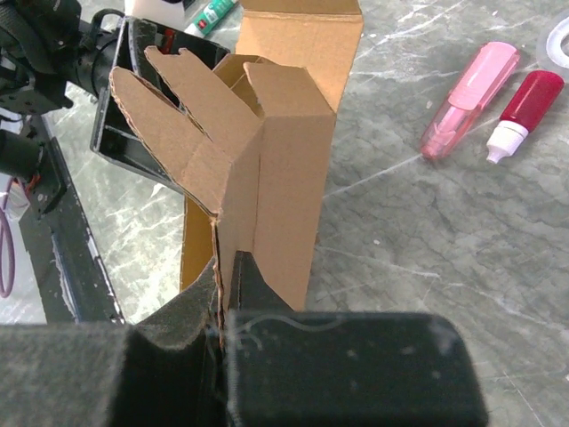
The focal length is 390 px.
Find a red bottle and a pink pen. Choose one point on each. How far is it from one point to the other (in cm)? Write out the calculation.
Red bottle: pixel (538, 92), depth ≈ 22.9 cm
Pink pen: pixel (491, 67), depth ≈ 25.1 cm
Gap in the image plane ≈ 2.8 cm
Depth gap = 25.1 − 22.9 = 2.2 cm
Distance = √(gap in the image plane² + depth gap²) = √(2.8² + 2.2²) = 3.6 cm
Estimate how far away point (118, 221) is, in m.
0.458
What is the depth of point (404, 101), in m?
0.292
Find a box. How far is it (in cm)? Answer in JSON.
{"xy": [223, 142], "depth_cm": 13.4}
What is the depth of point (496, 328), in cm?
22.8
